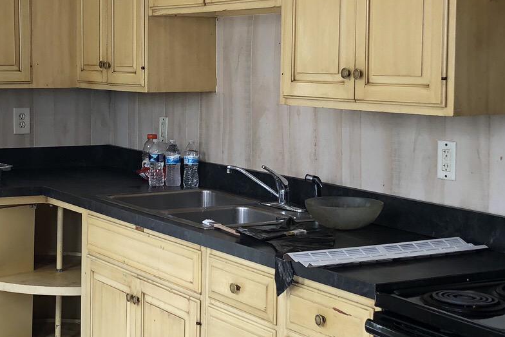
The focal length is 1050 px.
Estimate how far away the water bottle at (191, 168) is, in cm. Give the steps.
Endpoints: (190, 141), (190, 188)
Actual size ≈ 19.4 cm
Size in the image = 188 - 141 = 47 px
Depth = focal length * actual size / size in the image = 1050 * 19.4 / 47 = 433.4 cm
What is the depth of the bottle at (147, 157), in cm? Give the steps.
Endpoints: (153, 133), (143, 179)
Actual size ≈ 20.5 cm
Size in the image = sqrt((153 - 143)^2 + (179 - 133)^2) = 47 px
Depth = focal length * actual size / size in the image = 1050 * 20.5 / 47 = 458.0 cm
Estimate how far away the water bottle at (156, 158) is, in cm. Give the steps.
Endpoints: (154, 134), (156, 188)
Actual size ≈ 23.0 cm
Size in the image = sqrt((156 - 154)^2 + (188 - 134)^2) = 54 px
Depth = focal length * actual size / size in the image = 1050 * 23.0 / 54 = 447.2 cm
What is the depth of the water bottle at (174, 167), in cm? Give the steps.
Endpoints: (172, 141), (173, 188)
Actual size ≈ 20.2 cm
Size in the image = sqrt((173 - 172)^2 + (188 - 141)^2) = 47 px
Depth = focal length * actual size / size in the image = 1050 * 20.2 / 47 = 451.3 cm
